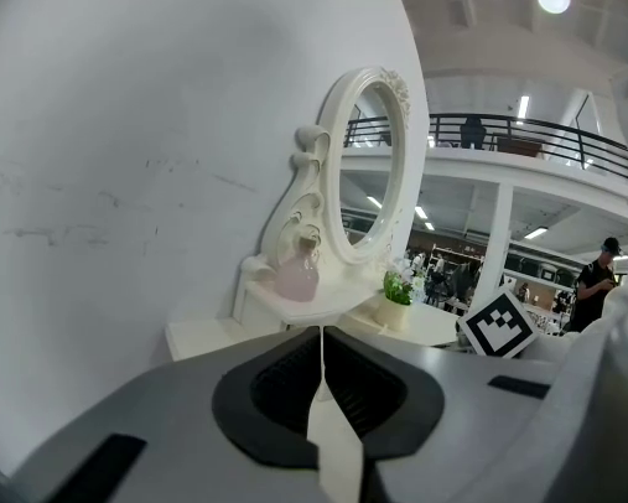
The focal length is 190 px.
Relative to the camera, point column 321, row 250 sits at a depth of 45cm.
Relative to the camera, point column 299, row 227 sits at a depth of 37cm.
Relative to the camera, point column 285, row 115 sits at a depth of 31cm.
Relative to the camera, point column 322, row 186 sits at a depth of 38cm.
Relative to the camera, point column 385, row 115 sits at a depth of 59cm.
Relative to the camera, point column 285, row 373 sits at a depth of 8cm.
